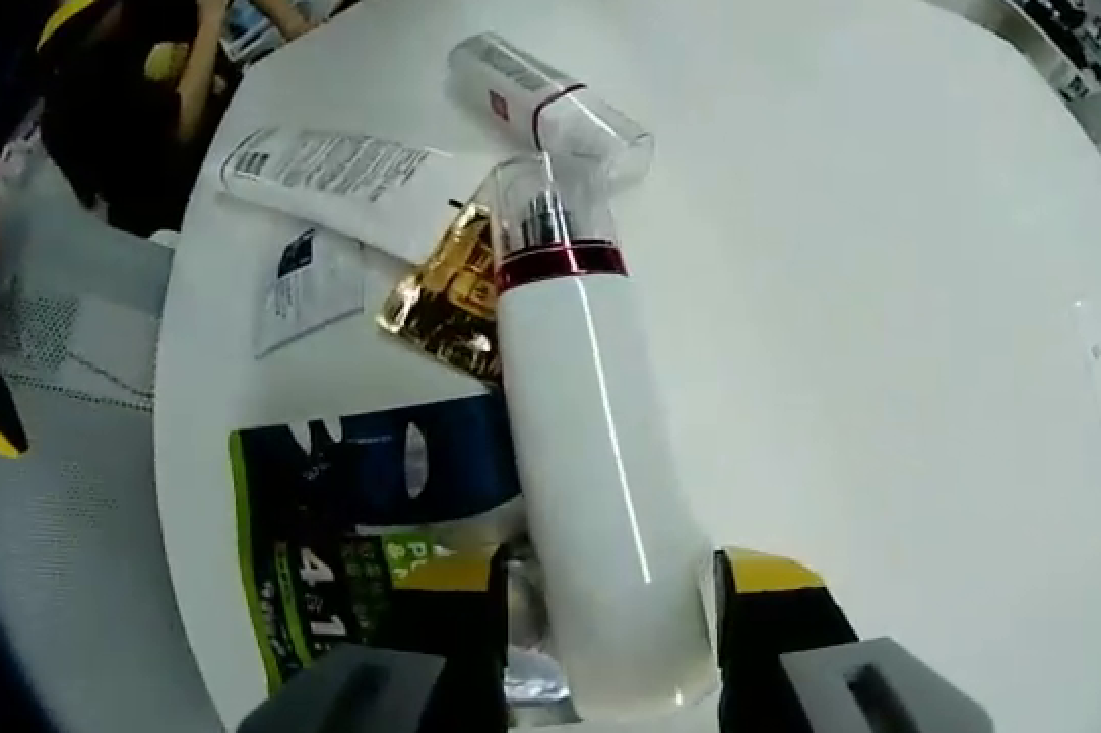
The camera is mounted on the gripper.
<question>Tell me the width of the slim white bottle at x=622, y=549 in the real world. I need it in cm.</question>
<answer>3.9cm</answer>
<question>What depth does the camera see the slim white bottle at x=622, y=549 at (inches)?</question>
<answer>3.6in</answer>
